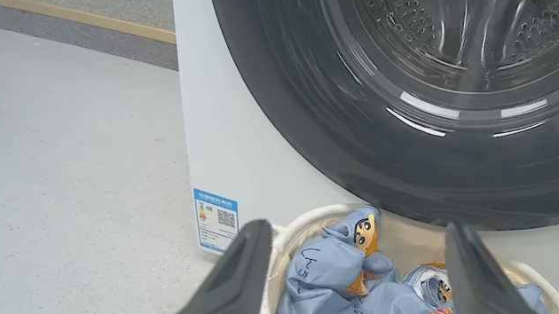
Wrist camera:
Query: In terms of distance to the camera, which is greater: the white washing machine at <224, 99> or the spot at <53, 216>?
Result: the spot at <53, 216>
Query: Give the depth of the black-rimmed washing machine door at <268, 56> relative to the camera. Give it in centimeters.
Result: ~44.4 cm
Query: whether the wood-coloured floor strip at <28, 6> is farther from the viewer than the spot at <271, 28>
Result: yes
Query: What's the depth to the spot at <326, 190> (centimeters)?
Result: ~52.4 cm
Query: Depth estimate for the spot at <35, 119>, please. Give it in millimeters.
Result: ~1049 mm
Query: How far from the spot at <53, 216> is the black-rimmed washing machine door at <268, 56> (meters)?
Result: ~0.522 m
